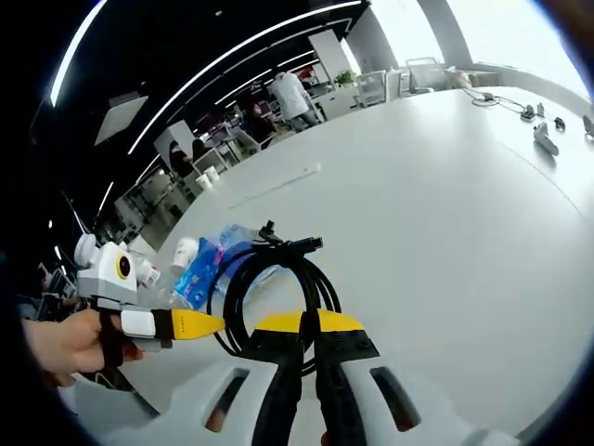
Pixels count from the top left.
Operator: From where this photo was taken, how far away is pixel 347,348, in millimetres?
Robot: 71
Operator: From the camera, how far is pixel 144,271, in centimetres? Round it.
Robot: 29
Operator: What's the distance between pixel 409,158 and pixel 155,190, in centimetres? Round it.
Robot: 567
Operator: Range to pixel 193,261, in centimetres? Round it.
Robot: 34
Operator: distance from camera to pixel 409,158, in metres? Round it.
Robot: 0.35
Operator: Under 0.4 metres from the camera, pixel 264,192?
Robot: No
